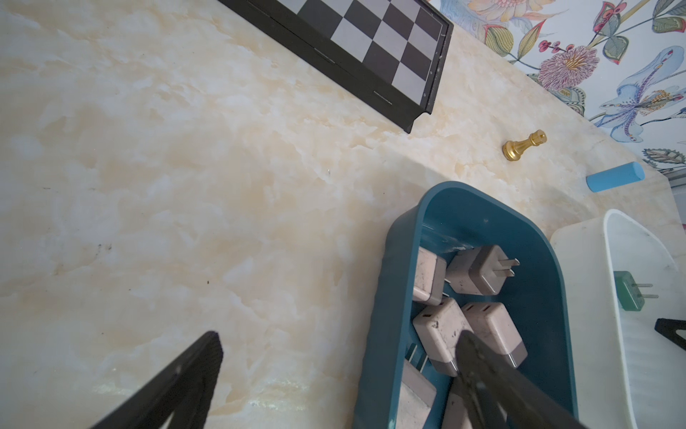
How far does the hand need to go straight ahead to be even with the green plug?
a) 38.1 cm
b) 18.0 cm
b
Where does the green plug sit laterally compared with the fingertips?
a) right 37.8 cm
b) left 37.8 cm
a
